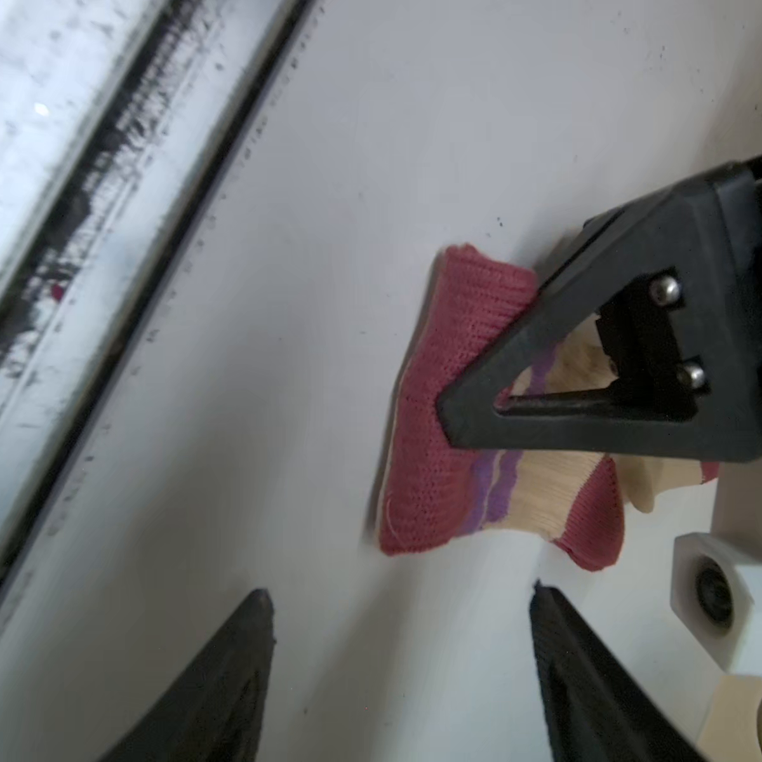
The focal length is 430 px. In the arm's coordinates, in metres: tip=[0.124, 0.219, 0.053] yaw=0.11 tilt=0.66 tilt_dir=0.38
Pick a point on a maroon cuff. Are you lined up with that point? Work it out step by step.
Maroon cuff: pixel (429, 487)
Going straight down, the gripper lands at: (310, 512)
Gap right in the image ≈ 0.028 m
Gap up in the image ≈ 0.008 m
Image right, in the arm's axes = (cos(yaw), sin(yaw)) = (cos(0.11), sin(0.11)) = (0.994, 0.110)
Image up, in the arm's axes = (-sin(yaw), cos(yaw)) = (-0.110, 0.994)
Move = gap right × image right + gap up × image up = 0.028 × (0.994, 0.110) + 0.008 × (-0.110, 0.994) = (0.027, 0.011) m
Target = tip + move = (0.124, 0.219) + (0.027, 0.011) = (0.151, 0.230) m
Distance to move = √(0.027² + 0.011²) = 0.029 m
Lined up (within 0.02 m)? 0.029 ≥ 0.02, so no
